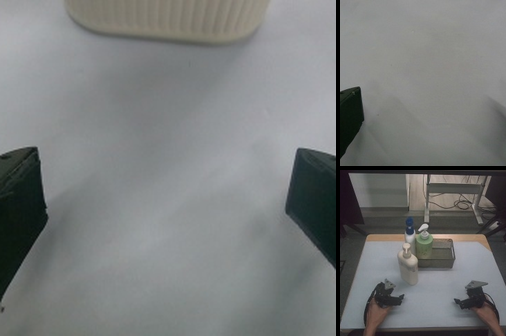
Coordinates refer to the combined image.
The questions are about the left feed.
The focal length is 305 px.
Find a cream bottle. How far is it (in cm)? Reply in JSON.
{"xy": [170, 17], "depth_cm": 13.3}
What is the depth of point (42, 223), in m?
0.106
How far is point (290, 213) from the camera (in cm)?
10.9
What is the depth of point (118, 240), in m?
0.108
